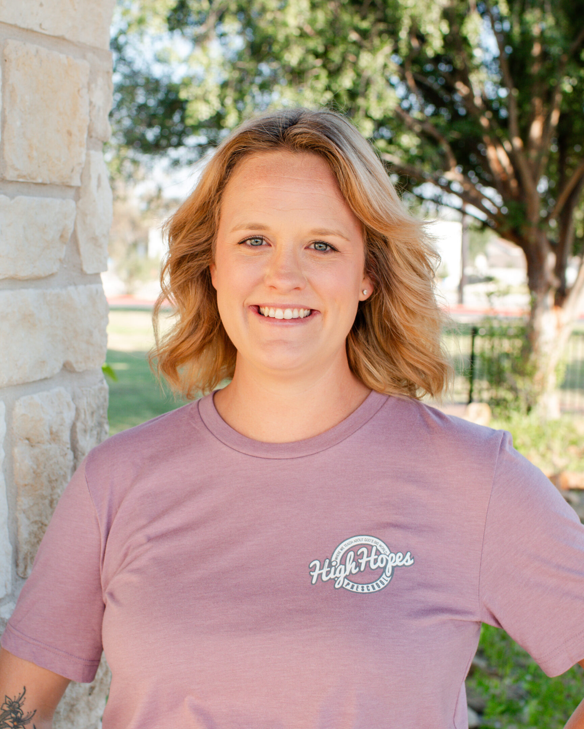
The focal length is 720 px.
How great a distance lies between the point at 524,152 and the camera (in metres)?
8.88

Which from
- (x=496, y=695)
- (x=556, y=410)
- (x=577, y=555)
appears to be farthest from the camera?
(x=556, y=410)

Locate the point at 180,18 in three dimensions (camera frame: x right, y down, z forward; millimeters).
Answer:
(-1214, -3772, 7875)

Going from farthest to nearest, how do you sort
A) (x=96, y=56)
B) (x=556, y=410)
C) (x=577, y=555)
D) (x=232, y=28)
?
(x=556, y=410) → (x=232, y=28) → (x=96, y=56) → (x=577, y=555)

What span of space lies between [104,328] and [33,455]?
0.39 m

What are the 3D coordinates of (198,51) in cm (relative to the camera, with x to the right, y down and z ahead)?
(-95, -319, 735)

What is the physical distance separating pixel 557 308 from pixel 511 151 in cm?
205

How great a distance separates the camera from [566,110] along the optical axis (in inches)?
342

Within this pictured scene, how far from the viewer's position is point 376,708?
1.30m

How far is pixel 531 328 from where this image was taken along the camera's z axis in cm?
860

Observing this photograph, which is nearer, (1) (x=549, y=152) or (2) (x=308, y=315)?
(2) (x=308, y=315)

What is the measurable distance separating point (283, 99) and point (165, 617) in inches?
253

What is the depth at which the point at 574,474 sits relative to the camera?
20.4ft

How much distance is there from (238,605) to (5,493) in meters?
0.56

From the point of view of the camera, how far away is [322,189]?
157 centimetres

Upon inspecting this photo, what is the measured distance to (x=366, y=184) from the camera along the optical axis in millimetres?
1578

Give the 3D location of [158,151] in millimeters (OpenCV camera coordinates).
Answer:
(-1690, -2702, 9156)

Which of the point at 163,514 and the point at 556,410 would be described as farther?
the point at 556,410

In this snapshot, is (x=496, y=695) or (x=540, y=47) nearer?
(x=496, y=695)

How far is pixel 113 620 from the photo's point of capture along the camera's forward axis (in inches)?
55.4

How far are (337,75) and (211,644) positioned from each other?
22.5ft

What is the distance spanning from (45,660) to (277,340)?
0.80 metres

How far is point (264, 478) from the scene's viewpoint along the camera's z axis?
4.86 ft
